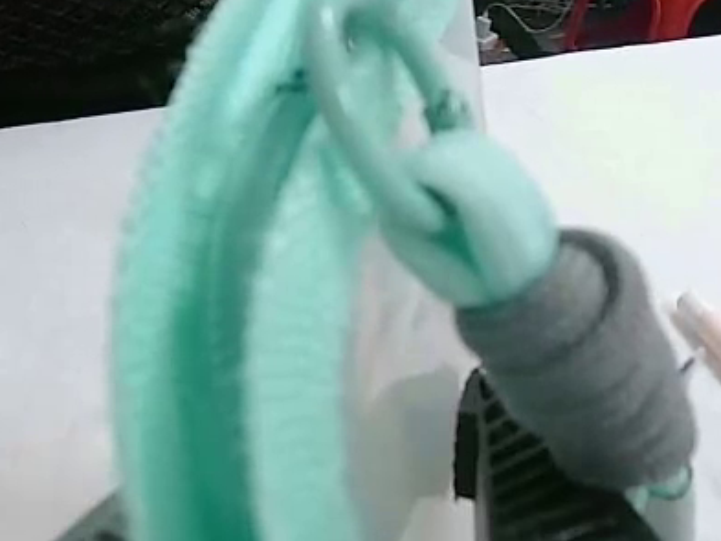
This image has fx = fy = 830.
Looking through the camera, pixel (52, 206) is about 410 mm away.
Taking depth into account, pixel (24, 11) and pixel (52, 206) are 310 mm apart.
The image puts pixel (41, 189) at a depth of 420 mm.
